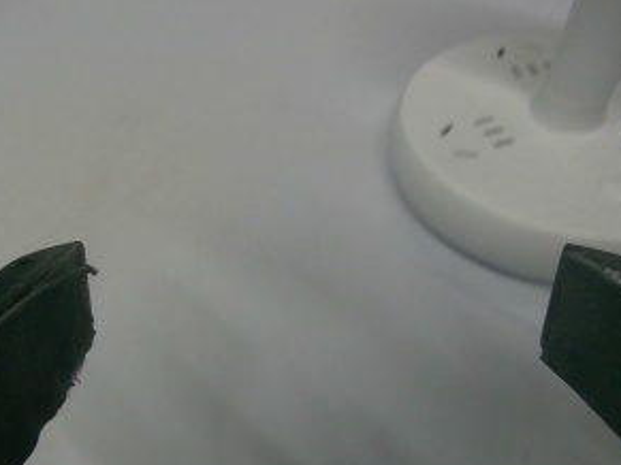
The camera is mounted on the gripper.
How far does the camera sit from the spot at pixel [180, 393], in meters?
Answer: Around 0.145 meters
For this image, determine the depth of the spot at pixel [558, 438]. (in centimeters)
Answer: Around 13.5 centimeters
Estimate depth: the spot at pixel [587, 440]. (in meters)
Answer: Around 0.135 meters
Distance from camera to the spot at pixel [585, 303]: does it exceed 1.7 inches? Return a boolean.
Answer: True
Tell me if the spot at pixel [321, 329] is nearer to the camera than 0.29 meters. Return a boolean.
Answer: True
